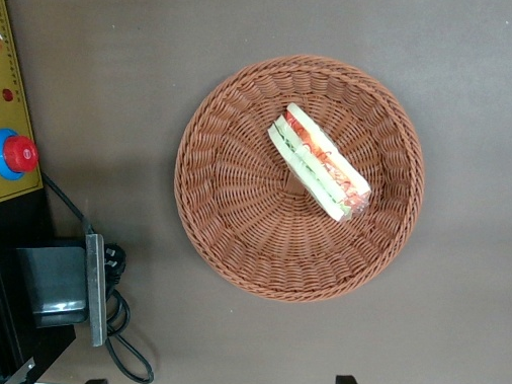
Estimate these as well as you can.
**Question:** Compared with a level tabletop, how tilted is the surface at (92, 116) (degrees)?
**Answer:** approximately 0°

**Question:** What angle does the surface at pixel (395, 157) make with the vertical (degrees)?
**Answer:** approximately 28°

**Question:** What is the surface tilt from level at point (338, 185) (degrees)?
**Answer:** approximately 36°

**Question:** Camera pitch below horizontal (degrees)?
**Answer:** approximately 78°

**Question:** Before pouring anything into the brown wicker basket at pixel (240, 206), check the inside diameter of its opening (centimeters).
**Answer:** approximately 27.3 centimeters

